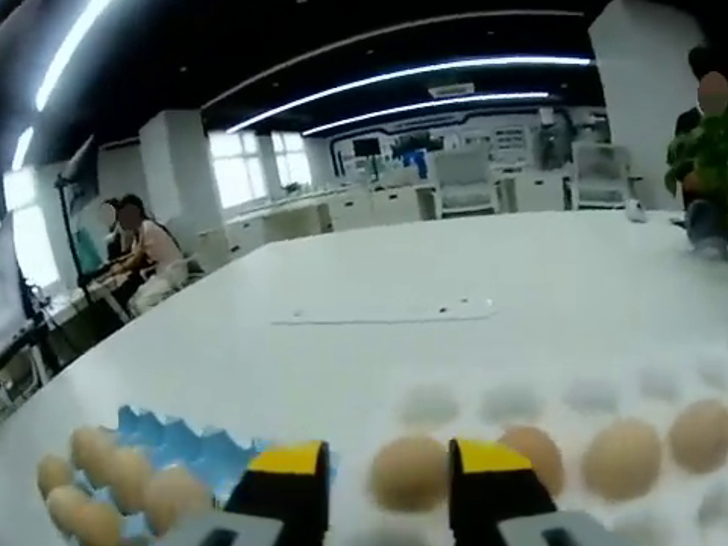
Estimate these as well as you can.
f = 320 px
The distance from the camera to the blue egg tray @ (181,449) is 18 cm.
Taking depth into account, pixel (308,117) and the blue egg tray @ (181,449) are 631 cm apart.
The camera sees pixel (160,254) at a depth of 198 cm.
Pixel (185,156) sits 364 cm from the camera.
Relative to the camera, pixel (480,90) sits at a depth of 510 cm.
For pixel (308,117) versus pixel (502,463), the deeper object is pixel (308,117).
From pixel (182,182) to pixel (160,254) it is 215 cm.
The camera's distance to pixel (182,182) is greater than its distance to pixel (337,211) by 93 cm.
